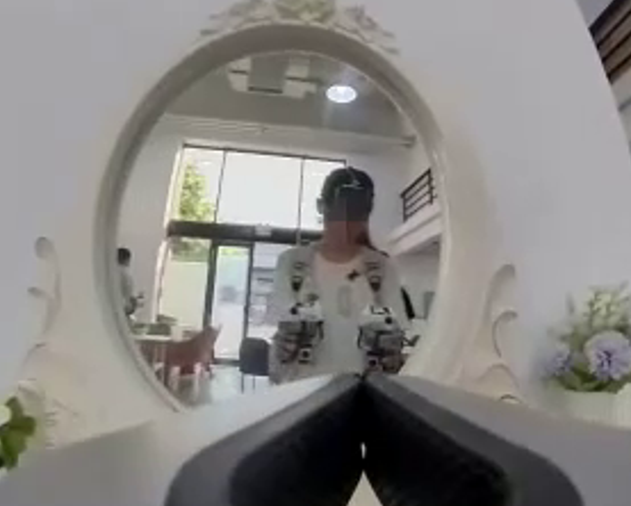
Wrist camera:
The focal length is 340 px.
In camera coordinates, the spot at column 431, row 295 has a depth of 43.9 cm.
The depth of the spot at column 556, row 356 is 39.2 cm.
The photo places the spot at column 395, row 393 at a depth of 9.7 cm.
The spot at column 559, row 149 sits 49.9 cm from the camera.
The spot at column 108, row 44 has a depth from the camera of 44.2 cm.
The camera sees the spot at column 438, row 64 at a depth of 48.6 cm.
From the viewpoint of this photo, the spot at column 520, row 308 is 44.5 cm away.
